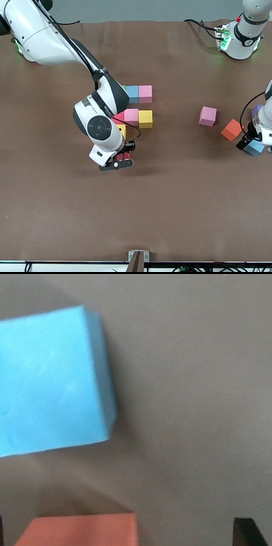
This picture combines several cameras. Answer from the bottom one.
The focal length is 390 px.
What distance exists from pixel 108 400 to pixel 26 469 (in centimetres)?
7.7

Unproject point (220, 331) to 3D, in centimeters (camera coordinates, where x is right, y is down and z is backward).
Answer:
(4.7, -4.4, -21.6)

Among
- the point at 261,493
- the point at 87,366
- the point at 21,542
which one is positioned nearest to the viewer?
the point at 87,366

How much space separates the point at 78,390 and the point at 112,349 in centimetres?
6.1

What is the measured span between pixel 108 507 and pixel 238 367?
113 mm

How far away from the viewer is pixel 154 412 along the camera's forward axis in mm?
226

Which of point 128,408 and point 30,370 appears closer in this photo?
point 30,370

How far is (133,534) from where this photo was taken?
0.744ft

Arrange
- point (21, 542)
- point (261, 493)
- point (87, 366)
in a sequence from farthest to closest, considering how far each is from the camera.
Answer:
point (261, 493), point (21, 542), point (87, 366)

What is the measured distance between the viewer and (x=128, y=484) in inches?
9.28

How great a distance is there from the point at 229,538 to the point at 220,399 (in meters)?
0.087

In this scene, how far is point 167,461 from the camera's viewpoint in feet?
0.762

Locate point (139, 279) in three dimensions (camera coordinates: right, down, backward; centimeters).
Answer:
(0.2, -7.2, -21.1)

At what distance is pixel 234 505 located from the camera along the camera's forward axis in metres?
0.236

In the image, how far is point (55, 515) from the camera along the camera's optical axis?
9.51 inches

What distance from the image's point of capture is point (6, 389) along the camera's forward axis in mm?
167

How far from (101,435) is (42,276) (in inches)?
4.01

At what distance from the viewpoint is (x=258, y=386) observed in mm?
221

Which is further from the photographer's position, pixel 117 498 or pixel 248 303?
pixel 117 498

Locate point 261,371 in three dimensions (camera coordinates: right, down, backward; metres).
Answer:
(0.071, -0.022, -0.219)

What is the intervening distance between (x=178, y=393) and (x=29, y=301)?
0.323 feet

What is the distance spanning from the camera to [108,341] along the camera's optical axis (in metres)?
0.218

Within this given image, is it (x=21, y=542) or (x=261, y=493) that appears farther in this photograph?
(x=261, y=493)
